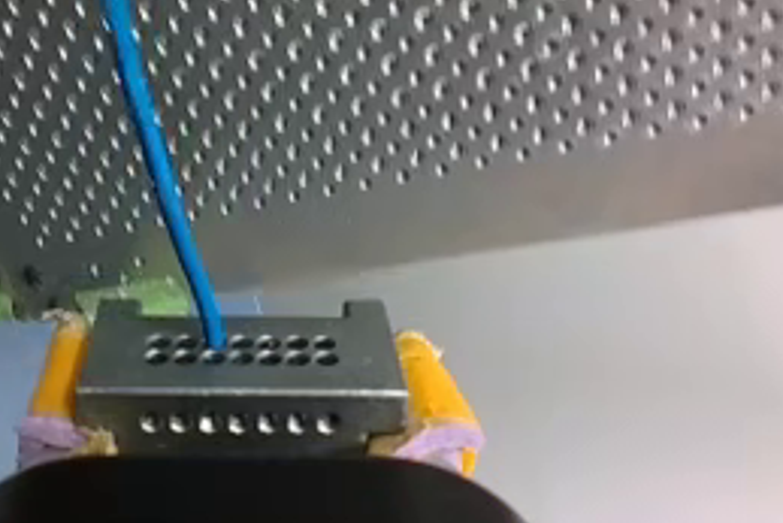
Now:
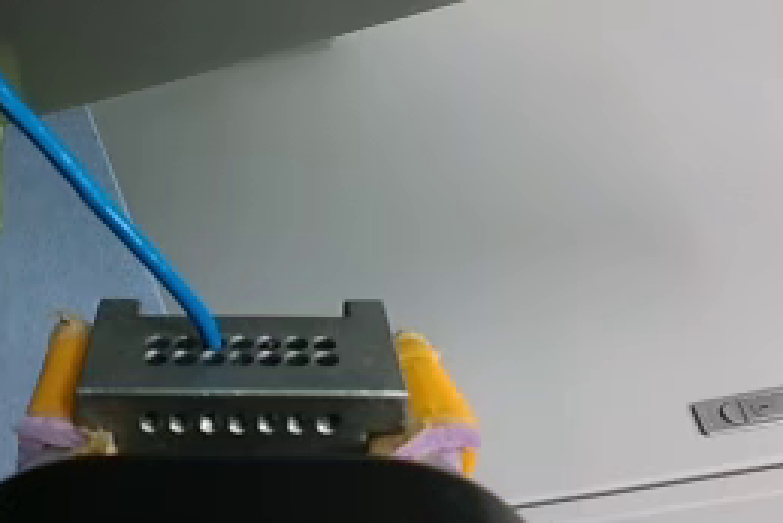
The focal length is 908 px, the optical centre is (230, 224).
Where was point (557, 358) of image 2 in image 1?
[647, 504]
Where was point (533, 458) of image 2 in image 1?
out of view
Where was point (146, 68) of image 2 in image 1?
[301, 268]
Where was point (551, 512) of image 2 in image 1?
out of view
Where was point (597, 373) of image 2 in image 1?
[683, 522]
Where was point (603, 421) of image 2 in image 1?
out of view
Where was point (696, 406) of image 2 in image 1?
out of view
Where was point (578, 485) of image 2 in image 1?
out of view
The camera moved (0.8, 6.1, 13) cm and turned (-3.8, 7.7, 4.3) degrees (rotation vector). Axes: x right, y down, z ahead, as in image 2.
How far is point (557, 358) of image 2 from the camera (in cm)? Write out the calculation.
Match in image 1: (647, 504)
Lens distortion: small
Without the rotation = (647, 504) rotated by (3.8, -7.7, -4.3) degrees = (518, 402)
Parallax in y = 402 - 358 = 44 px
Pixels from centre = 402 - 224 = 178 px
Depth = (focal length × move down - pixels from centre × move ahead) / parallax = (908 × 6.1 - 178 × 13) / 44 = (5538.8 - 2314) / 44 = 3224.8 / 44 = 73.3 cm
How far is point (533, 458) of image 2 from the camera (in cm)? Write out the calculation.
Match in image 1: out of view, so can't triangulate
Estimated depth ≈ 71.2 cm
